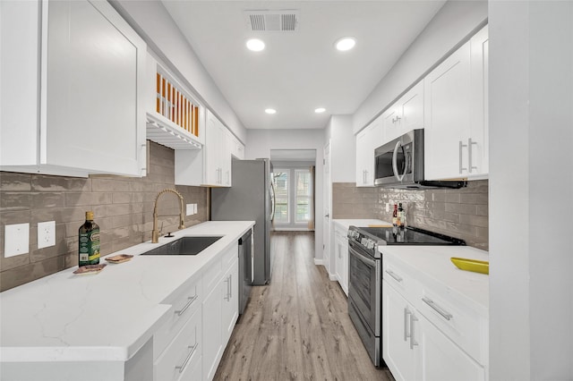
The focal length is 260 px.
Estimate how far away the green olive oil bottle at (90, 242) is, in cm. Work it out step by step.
Endpoints: (89, 210), (88, 265)
True span ~ 26.3 cm
Span in the image = sqrt((89 - 88)**2 + (265 - 210)**2) = 55 px
Depth = focal length * true span / span in the image = 260 * 26.3 / 55 = 124.3 cm
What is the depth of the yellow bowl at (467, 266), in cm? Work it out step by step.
Endpoints: (451, 262), (489, 267)
True span ~ 18.7 cm
Span in the image = sqrt((489 - 451)**2 + (267 - 262)**2) = 38 px
Depth = focal length * true span / span in the image = 260 * 18.7 / 38 = 127.9 cm
